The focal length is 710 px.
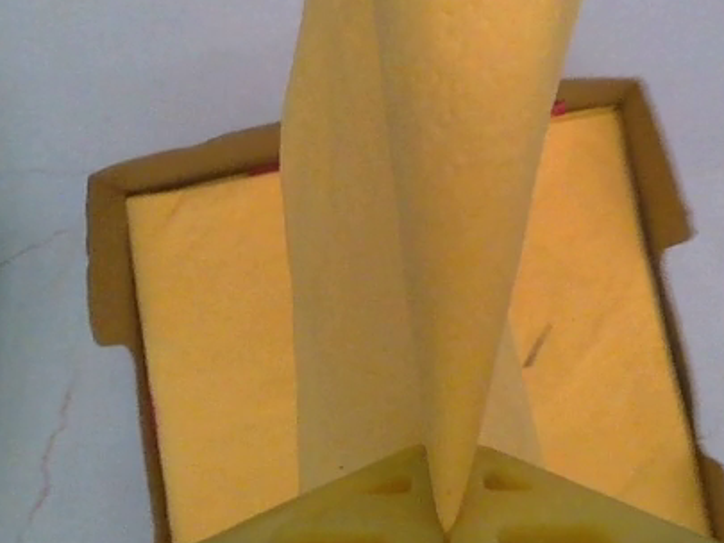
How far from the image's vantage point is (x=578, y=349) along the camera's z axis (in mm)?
270

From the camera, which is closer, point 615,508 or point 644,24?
point 615,508

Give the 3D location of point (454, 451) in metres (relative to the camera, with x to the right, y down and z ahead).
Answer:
(0.010, 0.019, 0.074)

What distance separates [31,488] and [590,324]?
241mm

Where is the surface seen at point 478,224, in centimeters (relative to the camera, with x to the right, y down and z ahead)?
(1.1, -0.5, 6.6)

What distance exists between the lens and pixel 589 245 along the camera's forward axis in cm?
27.1

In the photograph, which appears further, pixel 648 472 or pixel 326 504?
pixel 648 472

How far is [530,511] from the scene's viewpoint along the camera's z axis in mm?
73

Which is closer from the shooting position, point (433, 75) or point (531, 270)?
point (433, 75)

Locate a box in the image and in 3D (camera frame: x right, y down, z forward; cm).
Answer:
(109, 277), at (-9.3, 0.2, 27.4)

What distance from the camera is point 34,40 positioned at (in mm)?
328

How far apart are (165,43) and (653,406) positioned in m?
0.260

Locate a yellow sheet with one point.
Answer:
[454,116]

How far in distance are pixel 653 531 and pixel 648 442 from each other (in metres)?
0.216

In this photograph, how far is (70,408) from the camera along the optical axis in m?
0.315

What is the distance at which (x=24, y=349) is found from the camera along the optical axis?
12.57 inches

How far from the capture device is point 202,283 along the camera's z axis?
0.946 feet

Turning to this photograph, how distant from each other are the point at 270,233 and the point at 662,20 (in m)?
0.197

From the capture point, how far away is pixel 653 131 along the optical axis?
0.793ft
